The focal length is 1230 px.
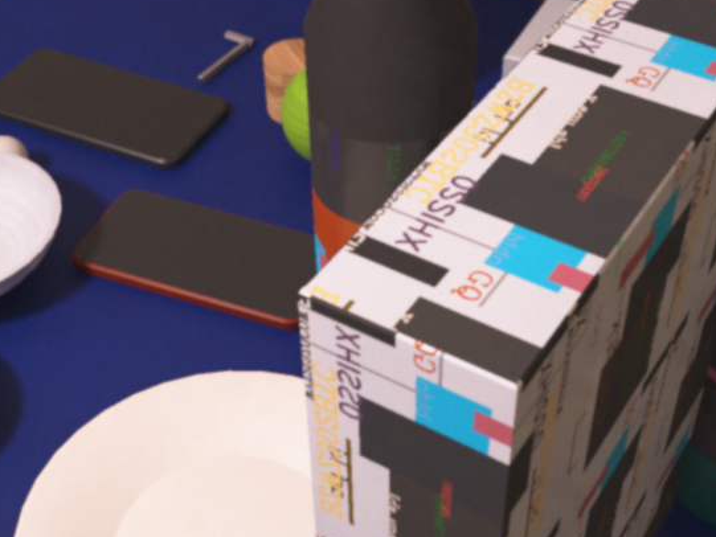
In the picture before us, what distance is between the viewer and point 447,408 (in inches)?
10.98

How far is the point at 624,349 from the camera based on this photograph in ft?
1.12

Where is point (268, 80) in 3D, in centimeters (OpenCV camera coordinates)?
(-5.7, -11.9, 78.3)

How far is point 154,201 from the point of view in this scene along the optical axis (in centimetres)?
72.9

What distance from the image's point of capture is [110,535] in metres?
0.56

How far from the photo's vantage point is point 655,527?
0.55 m

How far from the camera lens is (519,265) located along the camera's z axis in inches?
11.38

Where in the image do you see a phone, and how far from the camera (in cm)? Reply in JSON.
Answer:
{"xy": [105, 107], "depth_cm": 79.9}

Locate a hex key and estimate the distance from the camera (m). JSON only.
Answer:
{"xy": [229, 57], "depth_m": 0.844}

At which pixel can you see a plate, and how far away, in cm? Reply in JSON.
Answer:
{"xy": [178, 512], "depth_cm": 57.0}

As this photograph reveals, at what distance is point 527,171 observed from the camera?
315mm

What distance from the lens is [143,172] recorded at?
0.76m
